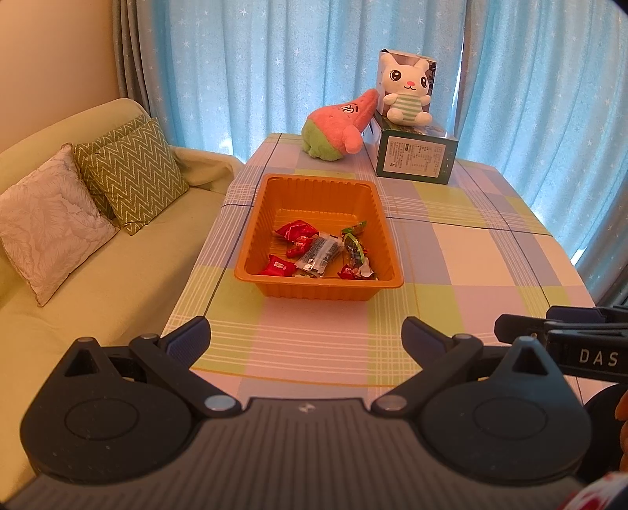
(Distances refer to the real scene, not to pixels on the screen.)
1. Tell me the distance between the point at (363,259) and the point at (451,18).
about 82.9 cm
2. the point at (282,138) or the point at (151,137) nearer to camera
the point at (282,138)
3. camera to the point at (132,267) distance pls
about 88.7 cm
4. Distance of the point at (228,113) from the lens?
about 121.3 cm
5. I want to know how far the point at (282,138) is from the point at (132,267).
about 66.7 cm
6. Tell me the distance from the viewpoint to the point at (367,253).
about 48.3 cm
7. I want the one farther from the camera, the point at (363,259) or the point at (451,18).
the point at (451,18)
